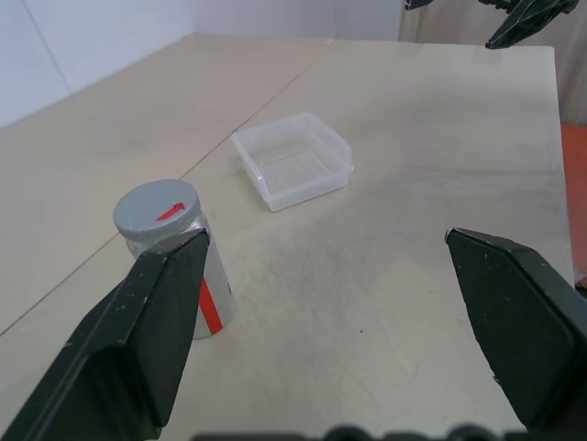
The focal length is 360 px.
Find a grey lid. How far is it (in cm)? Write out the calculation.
Pixel: (160, 209)
Edges: (115, 225), (197, 195)
Size in the image = √((197 - 115)² + (225 - 195)²) = 87 px
True size ≈ 4.6 cm
Depth = focal length × true size / size in the image = 360 × 4.6 / 87 = 19.0 cm
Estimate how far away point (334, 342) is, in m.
0.241
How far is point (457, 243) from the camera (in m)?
0.099
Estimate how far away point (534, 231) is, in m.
0.298
